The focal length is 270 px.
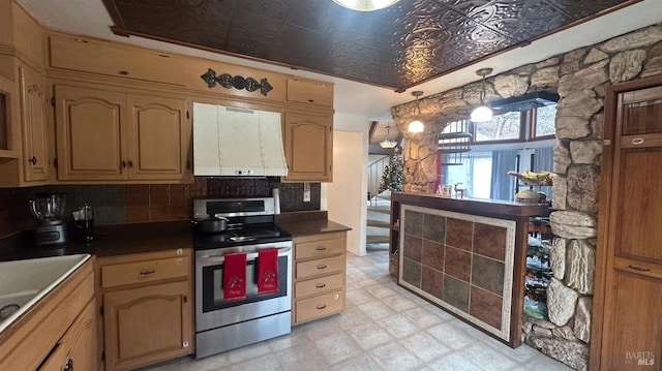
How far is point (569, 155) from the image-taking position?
2225 mm

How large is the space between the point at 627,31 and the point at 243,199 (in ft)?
10.7

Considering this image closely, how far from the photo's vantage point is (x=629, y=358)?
1940 mm

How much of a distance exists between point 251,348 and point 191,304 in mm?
669

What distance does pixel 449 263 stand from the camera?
3012 millimetres

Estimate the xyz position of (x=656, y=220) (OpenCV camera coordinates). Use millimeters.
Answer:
(2210, 239, 1832)

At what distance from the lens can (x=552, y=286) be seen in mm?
2283

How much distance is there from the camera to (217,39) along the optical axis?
2.00 metres

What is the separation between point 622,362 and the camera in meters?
1.96

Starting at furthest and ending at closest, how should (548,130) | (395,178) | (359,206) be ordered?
1. (395,178)
2. (548,130)
3. (359,206)

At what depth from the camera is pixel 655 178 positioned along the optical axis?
1.83 meters

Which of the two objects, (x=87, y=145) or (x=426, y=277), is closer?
(x=87, y=145)

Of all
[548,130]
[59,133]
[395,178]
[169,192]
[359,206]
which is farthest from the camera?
[395,178]

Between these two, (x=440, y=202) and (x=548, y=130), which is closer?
(x=440, y=202)

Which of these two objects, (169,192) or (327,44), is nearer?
(327,44)

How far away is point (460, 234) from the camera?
9.47 feet

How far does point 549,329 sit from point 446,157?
6.31 meters

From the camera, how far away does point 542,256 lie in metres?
2.61

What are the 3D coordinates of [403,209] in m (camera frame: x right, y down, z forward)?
(0.98, 0.32, 3.62)

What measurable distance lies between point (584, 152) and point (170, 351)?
3.62 metres

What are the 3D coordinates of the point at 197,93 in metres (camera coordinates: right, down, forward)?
(-1.19, -0.82, 2.39)

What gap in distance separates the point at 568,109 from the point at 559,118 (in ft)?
0.29

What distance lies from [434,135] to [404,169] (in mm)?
685
